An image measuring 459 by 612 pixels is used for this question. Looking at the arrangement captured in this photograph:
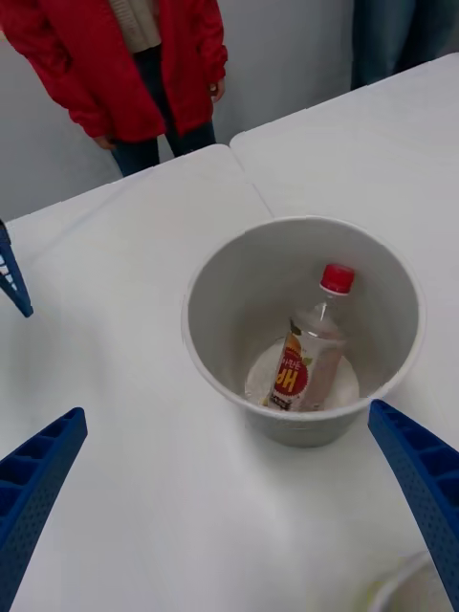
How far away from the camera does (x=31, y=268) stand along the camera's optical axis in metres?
0.717

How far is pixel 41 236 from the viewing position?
2.500 feet

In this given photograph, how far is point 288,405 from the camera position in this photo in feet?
1.399

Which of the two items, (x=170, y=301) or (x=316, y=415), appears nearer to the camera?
(x=316, y=415)

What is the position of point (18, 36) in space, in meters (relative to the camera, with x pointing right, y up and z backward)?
(-0.432, 0.569, -0.776)

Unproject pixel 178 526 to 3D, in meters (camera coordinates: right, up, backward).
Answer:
(-0.057, -0.263, -0.450)

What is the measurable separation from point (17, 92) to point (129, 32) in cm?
49.6

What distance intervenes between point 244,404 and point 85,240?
57.5 cm

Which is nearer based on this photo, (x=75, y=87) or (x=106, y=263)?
(x=106, y=263)

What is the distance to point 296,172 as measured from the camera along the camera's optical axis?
747mm

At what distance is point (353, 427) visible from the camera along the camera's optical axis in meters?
0.478

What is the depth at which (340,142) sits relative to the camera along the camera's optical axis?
776 millimetres

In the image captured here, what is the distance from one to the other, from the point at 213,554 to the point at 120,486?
5.65 inches

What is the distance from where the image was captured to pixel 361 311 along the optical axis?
16.84 inches

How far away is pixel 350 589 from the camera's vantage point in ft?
1.288

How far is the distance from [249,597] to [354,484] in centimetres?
17.0

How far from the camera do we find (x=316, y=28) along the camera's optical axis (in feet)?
3.938

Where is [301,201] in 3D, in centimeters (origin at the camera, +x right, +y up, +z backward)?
(14.3, 20.2, -70.4)

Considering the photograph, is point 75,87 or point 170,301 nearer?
point 170,301

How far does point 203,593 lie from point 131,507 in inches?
5.03

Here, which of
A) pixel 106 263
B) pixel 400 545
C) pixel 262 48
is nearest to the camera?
pixel 400 545

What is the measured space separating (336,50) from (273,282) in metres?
1.230

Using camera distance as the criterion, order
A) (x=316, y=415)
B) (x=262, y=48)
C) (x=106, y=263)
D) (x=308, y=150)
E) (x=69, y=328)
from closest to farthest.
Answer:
1. (x=316, y=415)
2. (x=69, y=328)
3. (x=106, y=263)
4. (x=308, y=150)
5. (x=262, y=48)
